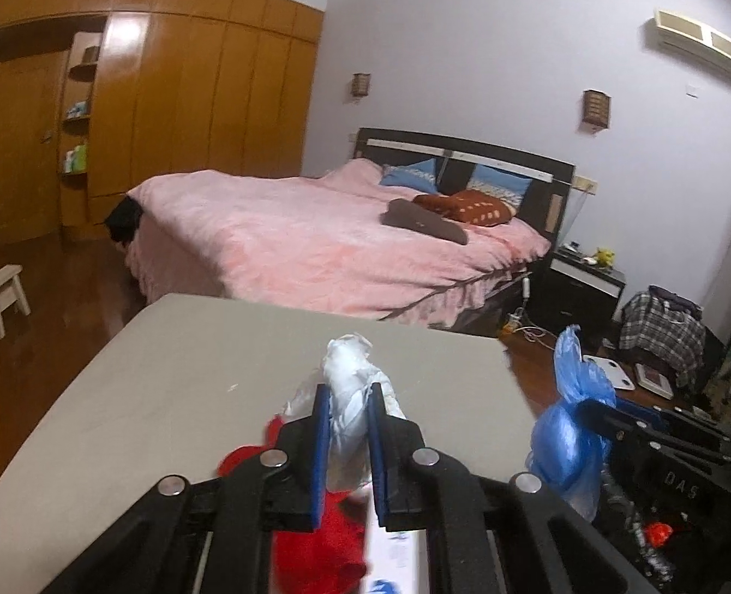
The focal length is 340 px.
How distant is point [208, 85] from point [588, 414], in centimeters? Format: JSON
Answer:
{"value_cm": 334.3}
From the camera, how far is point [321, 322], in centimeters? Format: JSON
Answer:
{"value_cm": 50.4}
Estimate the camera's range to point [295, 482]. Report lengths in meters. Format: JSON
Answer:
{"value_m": 0.070}
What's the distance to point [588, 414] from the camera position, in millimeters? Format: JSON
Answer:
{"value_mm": 159}
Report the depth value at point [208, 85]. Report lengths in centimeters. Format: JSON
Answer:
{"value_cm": 235.1}
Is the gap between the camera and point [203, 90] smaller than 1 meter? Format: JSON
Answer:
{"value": false}
